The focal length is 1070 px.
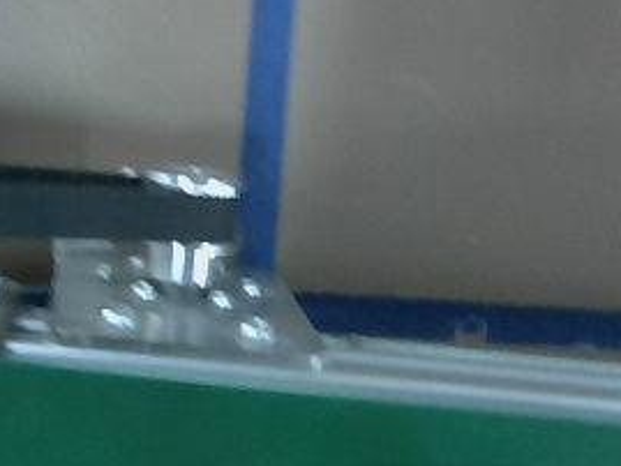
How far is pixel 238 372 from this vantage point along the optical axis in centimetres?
18.4

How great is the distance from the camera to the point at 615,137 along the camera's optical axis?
0.870 ft

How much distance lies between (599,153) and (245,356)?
0.391 feet

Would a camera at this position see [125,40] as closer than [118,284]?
No

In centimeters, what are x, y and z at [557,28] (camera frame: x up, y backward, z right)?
(4.8, -25.7, 5.7)

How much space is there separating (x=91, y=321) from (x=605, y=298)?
0.14 meters

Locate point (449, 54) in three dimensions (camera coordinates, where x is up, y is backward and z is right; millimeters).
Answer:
(42, -253, 32)

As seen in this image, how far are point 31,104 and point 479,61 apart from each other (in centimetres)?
10.5

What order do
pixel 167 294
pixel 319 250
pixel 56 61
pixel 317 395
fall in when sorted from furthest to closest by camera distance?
pixel 319 250 > pixel 56 61 > pixel 167 294 > pixel 317 395

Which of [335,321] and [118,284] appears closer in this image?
[118,284]

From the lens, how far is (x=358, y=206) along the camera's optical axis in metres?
0.26

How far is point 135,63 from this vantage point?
24.0 cm

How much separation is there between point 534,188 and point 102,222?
4.47 inches

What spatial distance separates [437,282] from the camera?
26.5cm

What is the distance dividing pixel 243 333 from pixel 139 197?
0.03m

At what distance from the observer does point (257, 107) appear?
0.25 m

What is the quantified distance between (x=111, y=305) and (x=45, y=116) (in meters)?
0.06

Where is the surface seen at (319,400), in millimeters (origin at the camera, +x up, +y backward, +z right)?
(-29, -188, 1)

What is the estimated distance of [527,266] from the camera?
268mm

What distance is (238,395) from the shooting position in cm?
18.5

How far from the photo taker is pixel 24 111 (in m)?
0.24

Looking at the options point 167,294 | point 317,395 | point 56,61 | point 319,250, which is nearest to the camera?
point 317,395
